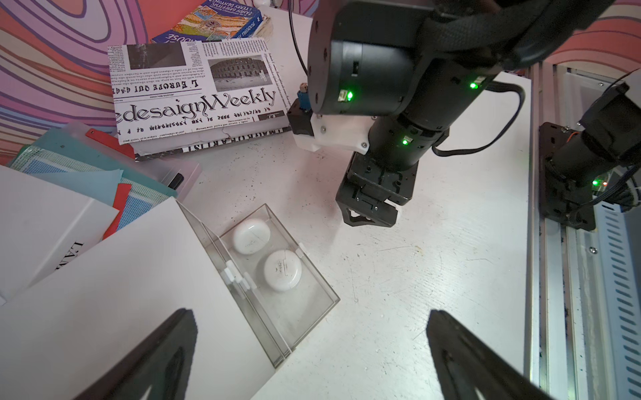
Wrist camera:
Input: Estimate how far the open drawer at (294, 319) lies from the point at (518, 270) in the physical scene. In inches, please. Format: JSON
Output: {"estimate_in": 12.4}
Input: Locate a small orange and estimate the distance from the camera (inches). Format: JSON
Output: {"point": null, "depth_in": null}
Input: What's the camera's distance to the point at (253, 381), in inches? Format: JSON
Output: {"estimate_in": 5.5}
